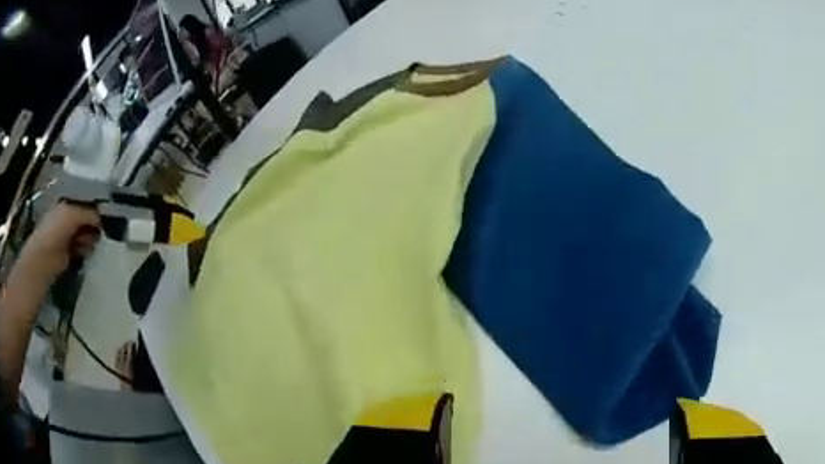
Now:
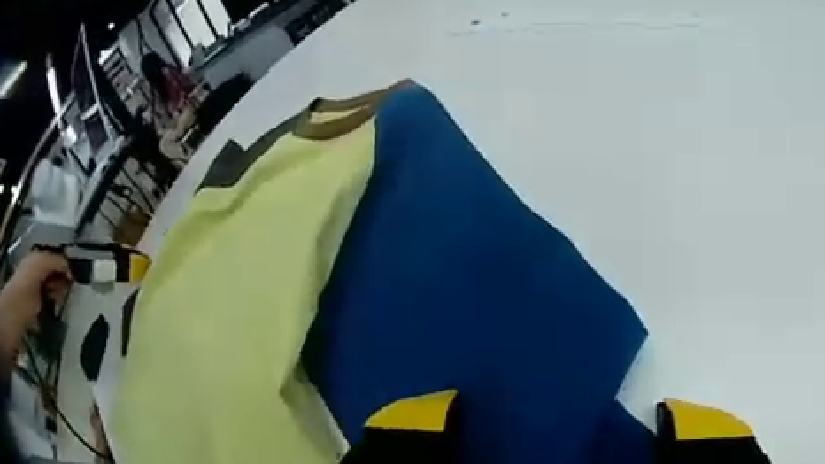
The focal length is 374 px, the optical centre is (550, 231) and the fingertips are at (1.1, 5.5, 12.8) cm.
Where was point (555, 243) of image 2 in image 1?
[649, 185]
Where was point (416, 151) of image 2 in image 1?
[529, 111]
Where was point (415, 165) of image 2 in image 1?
[529, 122]
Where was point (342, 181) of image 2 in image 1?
[474, 127]
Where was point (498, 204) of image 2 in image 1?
[601, 157]
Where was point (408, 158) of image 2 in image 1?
[521, 116]
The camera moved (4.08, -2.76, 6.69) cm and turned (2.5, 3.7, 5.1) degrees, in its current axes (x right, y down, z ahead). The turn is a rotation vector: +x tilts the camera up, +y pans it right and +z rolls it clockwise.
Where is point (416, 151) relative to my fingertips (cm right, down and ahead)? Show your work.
In image 1: (529, 111)
Lens distortion: too large to triangulate
Depth by eye ≈ 21.2 cm
Right of the camera ≈ -8.1 cm
Down from the camera ≈ -4.8 cm
From the fingertips = (right, down, depth) - fingertips = (-8.1, -4.8, 21.2) - (1.1, 5.5, 12.8) = (-9.2, -10.3, 8.4) cm
Would closing now pinch that exact spot? no
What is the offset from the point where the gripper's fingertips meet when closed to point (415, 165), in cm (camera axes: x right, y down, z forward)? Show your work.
In image 1: (529, 122)
Lens distortion: too large to triangulate
Depth by eye ≈ 20.4 cm
Right of the camera ≈ -7.8 cm
Down from the camera ≈ -3.8 cm
From the fingertips = (right, down, depth) - fingertips = (-7.8, -3.8, 20.4) - (1.1, 5.5, 12.8) = (-8.9, -9.3, 7.6) cm
Would closing now pinch that exact spot? no
